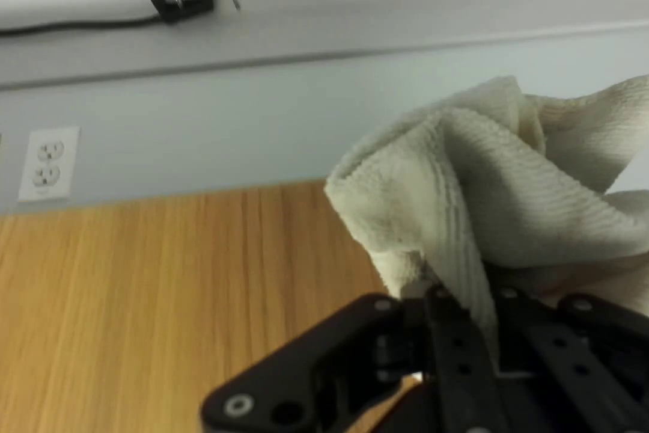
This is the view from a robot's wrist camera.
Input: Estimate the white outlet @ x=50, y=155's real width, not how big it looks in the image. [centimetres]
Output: 7
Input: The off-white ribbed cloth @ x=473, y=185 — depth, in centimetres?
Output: 14
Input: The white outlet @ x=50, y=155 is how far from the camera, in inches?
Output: 25
